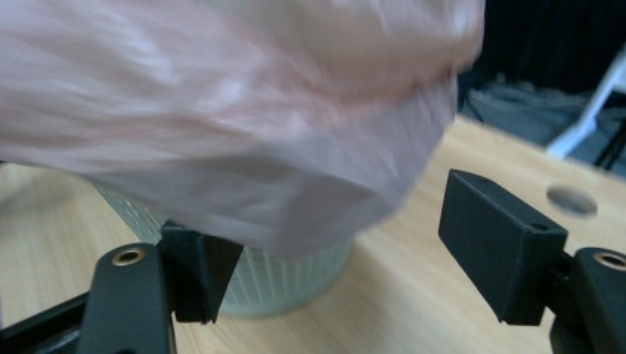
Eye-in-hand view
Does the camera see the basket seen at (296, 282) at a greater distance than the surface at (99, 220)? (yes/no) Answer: no
